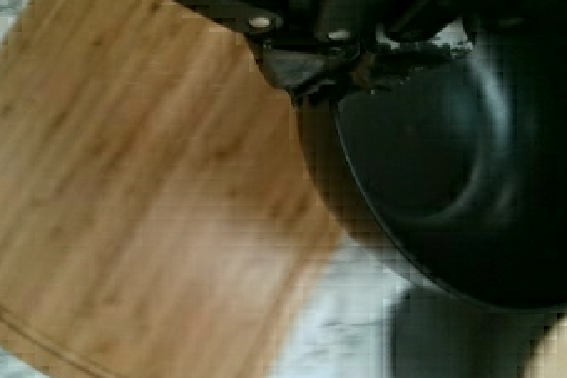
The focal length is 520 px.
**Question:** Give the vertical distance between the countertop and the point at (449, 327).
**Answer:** 6.0 cm

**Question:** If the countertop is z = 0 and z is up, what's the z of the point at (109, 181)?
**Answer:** 1.6 cm

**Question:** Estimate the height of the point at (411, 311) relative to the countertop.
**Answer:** 1.5 cm

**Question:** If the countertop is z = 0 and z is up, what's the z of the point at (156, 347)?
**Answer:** 1.6 cm

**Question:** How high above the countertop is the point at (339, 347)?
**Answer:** 0.0 cm

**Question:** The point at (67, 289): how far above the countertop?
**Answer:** 1.7 cm

